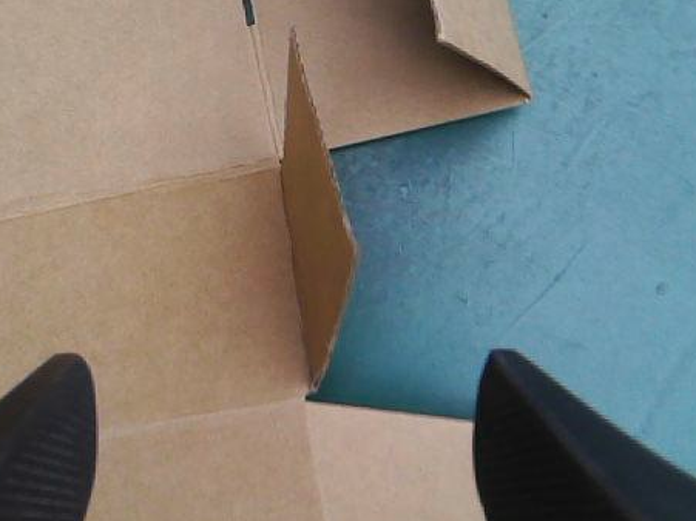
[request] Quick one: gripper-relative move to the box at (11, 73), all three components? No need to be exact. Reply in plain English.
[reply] Along the gripper's own axes, the box at (11, 73) is offset from the fingertips by 0.12 meters left, 0.01 meters up and 0.24 meters forward.
